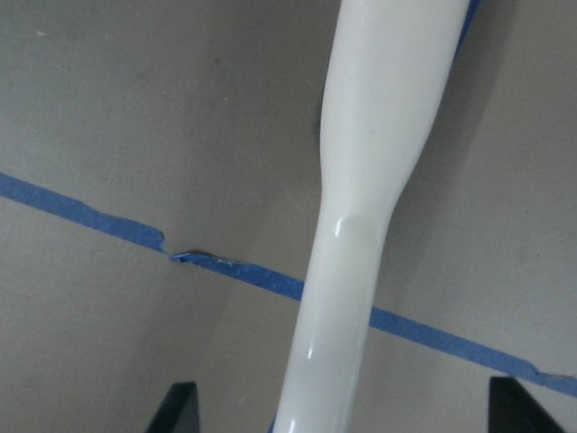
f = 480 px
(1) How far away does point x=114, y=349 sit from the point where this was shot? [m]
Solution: 0.228 metres.
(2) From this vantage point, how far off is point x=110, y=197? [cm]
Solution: 21.0 centimetres.
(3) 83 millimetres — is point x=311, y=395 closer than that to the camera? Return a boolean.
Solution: False
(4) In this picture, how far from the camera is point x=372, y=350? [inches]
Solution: 9.0 inches.
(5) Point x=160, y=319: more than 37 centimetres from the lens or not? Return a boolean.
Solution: False
